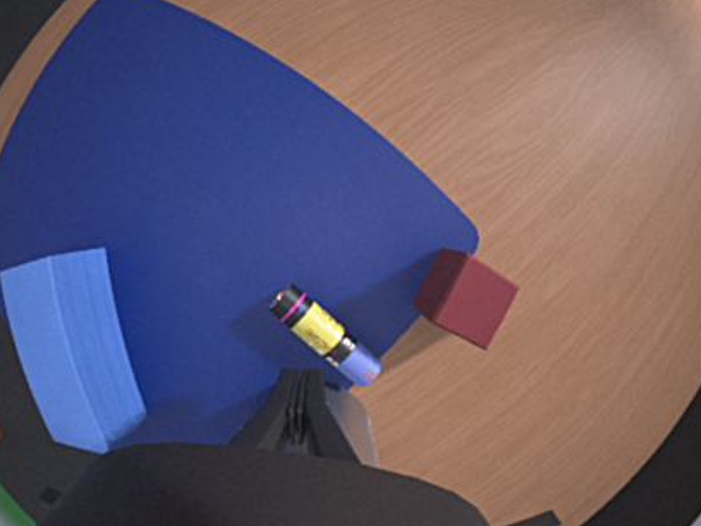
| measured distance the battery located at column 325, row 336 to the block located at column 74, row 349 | 14 centimetres |
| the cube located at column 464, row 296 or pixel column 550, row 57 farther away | pixel column 550, row 57 |
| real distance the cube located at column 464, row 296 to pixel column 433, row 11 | 18 centimetres |
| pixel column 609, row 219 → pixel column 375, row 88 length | 19 centimetres |
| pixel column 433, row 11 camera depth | 15 centimetres |
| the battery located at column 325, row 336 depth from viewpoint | 15 centimetres |
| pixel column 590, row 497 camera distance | 22 centimetres |
